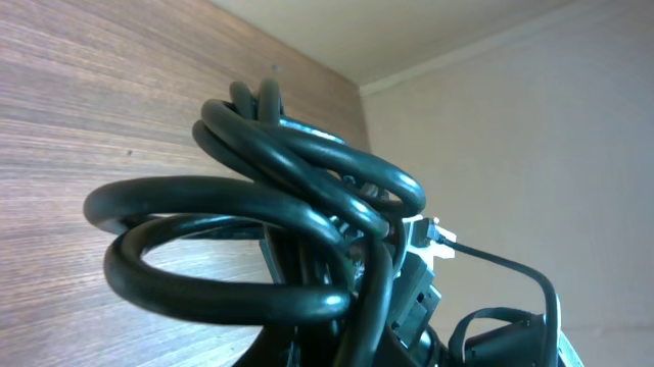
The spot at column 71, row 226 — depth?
0.299 m.
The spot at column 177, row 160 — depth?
0.403 m.
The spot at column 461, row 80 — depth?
0.794 m.
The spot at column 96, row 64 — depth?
0.346 m.
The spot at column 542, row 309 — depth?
0.690 m.
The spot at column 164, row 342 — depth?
0.346 m.
